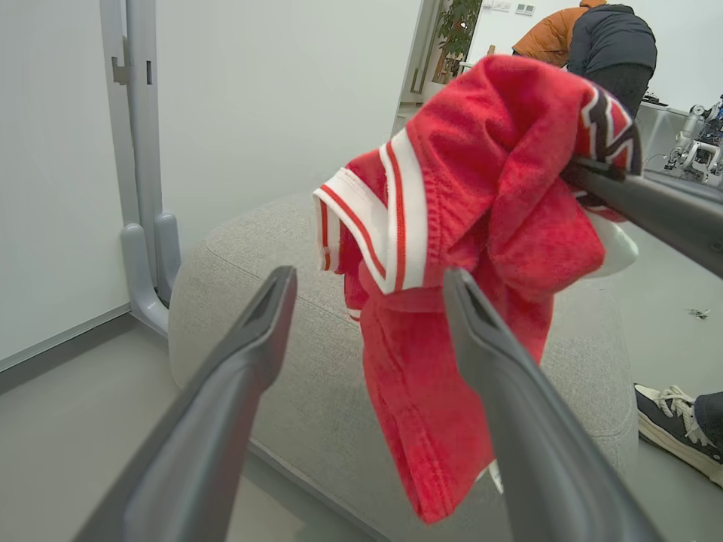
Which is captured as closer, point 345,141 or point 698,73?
point 345,141

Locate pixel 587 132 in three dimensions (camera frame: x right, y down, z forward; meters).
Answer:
(0.083, -0.051, 0.133)

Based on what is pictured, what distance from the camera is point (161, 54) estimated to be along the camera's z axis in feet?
1.834

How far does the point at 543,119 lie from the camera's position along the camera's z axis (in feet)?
0.423

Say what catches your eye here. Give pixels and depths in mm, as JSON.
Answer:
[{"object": "hanging garment", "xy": [471, 248], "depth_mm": 152}]

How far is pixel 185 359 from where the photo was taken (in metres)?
0.475

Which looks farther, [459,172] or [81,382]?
[81,382]

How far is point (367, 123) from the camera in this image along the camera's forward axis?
122.1 cm

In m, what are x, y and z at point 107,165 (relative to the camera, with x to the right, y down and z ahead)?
(-0.396, -0.164, 0.558)

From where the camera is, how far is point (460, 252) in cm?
14.9

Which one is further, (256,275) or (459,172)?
(256,275)

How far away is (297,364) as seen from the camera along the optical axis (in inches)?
15.02

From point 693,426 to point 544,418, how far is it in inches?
35.87

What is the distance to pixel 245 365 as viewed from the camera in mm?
75

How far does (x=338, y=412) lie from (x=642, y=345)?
1.170 metres

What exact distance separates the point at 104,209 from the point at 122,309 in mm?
202

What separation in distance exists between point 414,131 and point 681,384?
123.0 cm

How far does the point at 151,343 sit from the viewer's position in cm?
71.5
